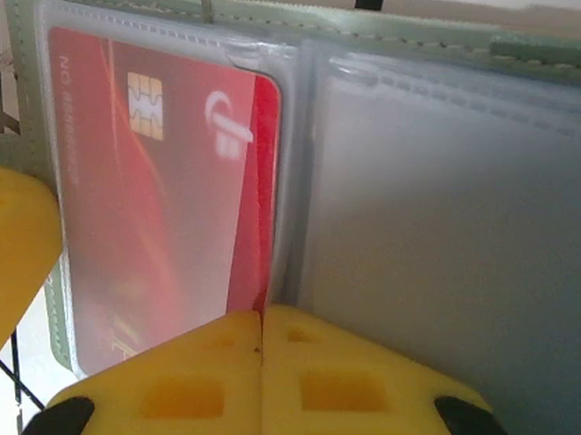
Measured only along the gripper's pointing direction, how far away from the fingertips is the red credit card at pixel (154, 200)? about 2.0 centimeters
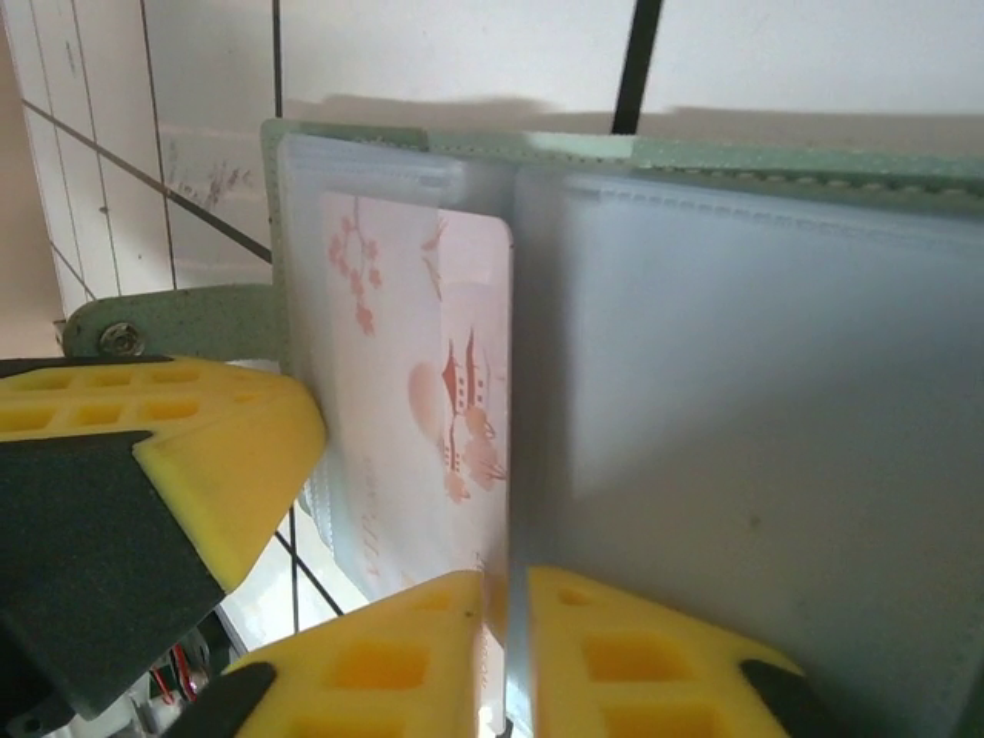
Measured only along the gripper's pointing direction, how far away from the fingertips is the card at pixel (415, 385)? about 2.1 centimeters
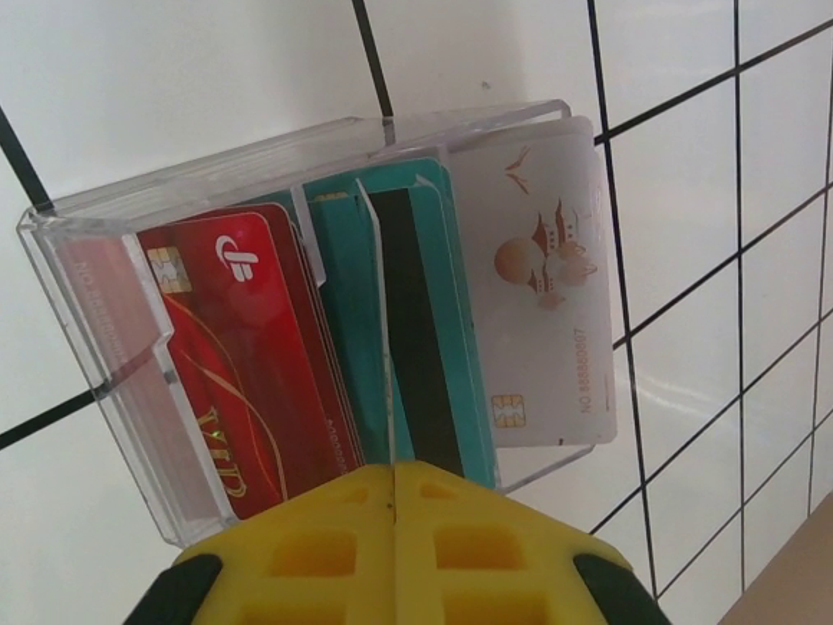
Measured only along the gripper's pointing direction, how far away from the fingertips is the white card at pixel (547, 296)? about 6.2 centimeters
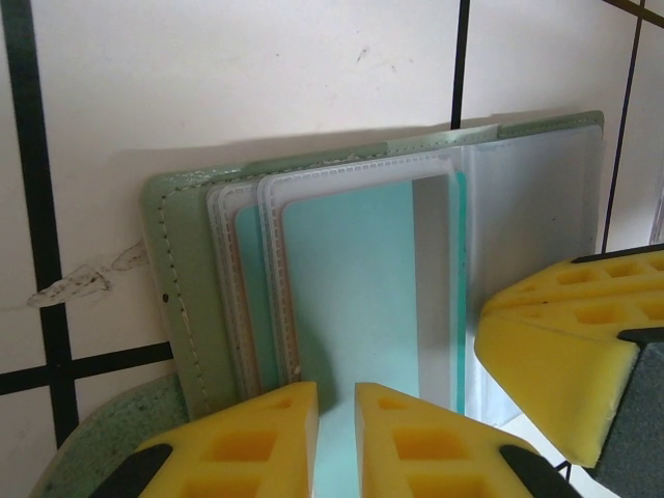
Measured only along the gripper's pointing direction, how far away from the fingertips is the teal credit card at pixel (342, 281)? about 1.4 centimeters
